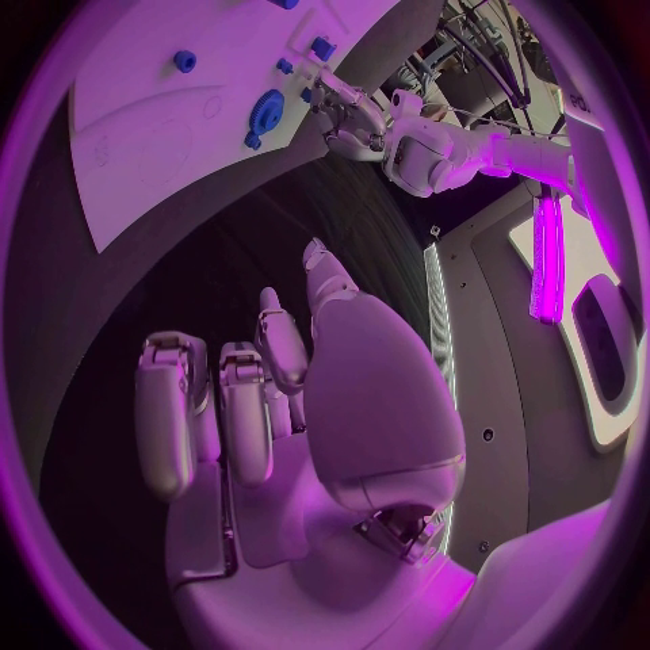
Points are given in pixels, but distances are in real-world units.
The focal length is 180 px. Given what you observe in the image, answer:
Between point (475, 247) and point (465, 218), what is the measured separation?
588 millimetres

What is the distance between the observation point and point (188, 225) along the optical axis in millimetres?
257

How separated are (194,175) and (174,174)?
0.127 ft

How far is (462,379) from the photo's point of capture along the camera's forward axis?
1.273m

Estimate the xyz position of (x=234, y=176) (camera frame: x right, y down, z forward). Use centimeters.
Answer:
(-16.5, -23.1, 28.8)

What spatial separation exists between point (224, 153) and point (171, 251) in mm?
165

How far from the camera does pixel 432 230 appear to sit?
89.63 inches

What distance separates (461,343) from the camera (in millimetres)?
1432

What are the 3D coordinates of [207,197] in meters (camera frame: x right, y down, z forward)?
(-0.198, -0.181, 0.257)

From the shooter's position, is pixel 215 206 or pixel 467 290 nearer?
pixel 215 206

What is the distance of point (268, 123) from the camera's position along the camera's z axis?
200 millimetres

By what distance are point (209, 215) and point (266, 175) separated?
0.195m

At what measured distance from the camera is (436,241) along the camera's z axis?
232.7 centimetres

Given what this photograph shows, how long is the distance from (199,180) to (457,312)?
216.5 centimetres

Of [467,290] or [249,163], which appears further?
[467,290]

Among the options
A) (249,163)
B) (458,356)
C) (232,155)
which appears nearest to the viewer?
(232,155)

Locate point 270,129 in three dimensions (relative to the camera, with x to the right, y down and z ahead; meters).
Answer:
(-0.076, -0.241, 0.213)

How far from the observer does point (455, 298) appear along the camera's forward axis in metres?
1.703

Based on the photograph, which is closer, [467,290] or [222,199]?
[222,199]

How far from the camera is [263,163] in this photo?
34.7 centimetres

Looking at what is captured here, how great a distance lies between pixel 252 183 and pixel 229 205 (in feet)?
0.249

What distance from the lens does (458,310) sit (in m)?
1.610

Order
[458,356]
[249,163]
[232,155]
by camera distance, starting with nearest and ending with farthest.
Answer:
[232,155] → [249,163] → [458,356]
